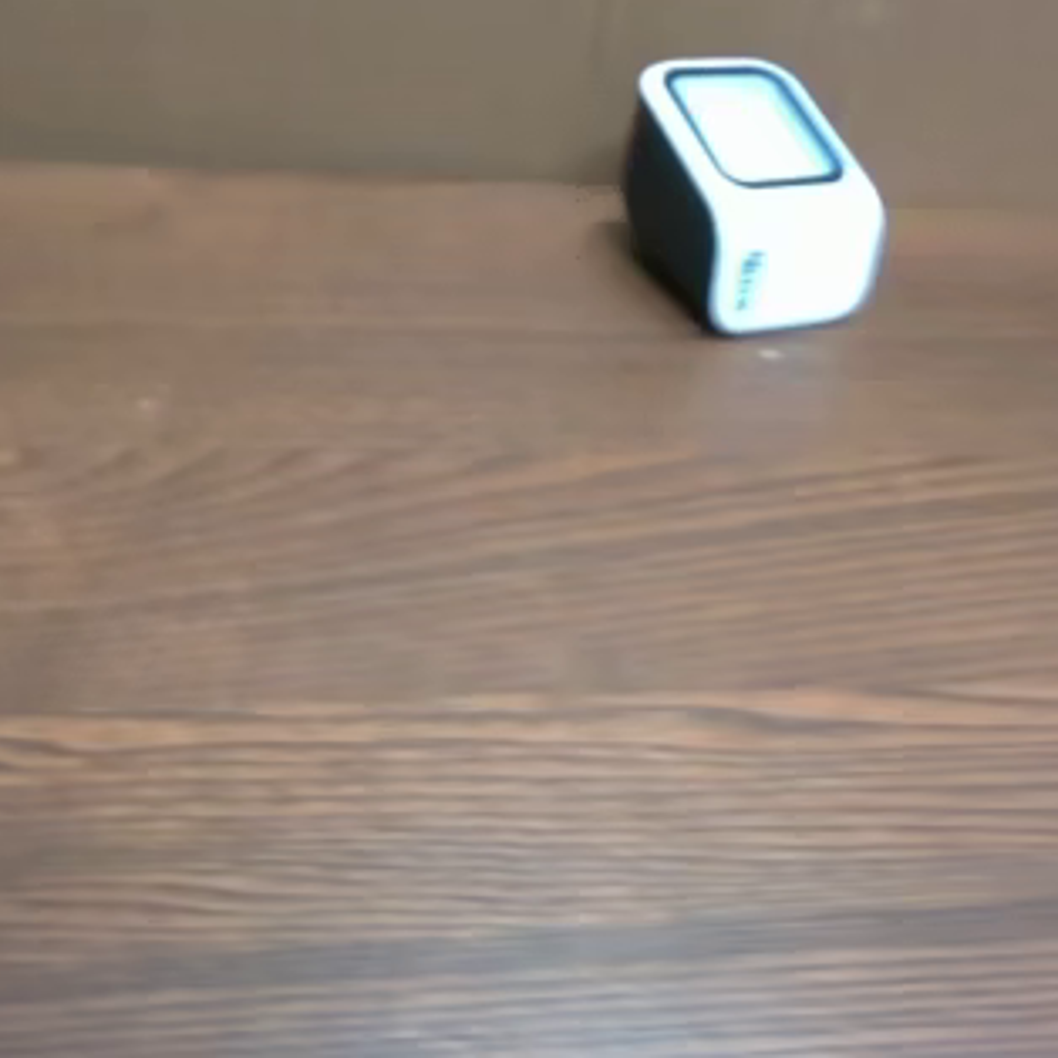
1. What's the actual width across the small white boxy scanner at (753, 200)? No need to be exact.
Approximately 12 centimeters.
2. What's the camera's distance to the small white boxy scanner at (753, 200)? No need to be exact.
The camera is 48 centimeters from the small white boxy scanner at (753, 200).
